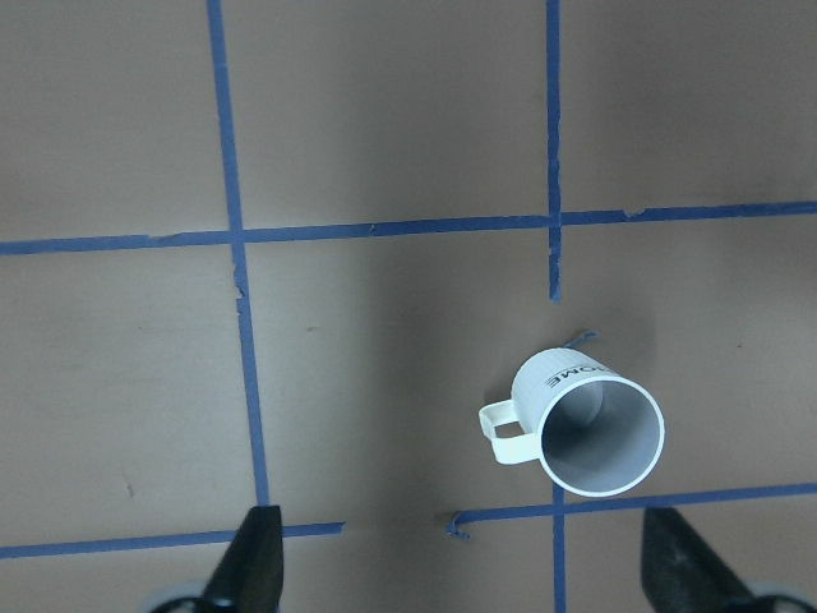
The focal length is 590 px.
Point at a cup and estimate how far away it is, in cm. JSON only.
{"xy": [591, 424], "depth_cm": 47.0}
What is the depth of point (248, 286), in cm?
44.6
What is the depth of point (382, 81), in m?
0.429
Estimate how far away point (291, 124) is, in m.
0.429
